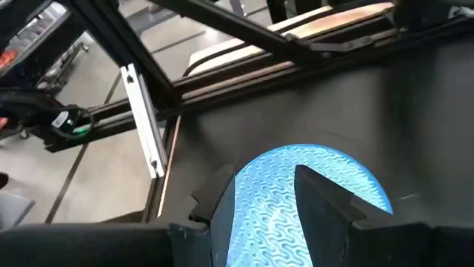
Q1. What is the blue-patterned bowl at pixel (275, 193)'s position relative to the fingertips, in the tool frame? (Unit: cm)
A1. right: 2.4 / down: 7.3 / forward: 9.4

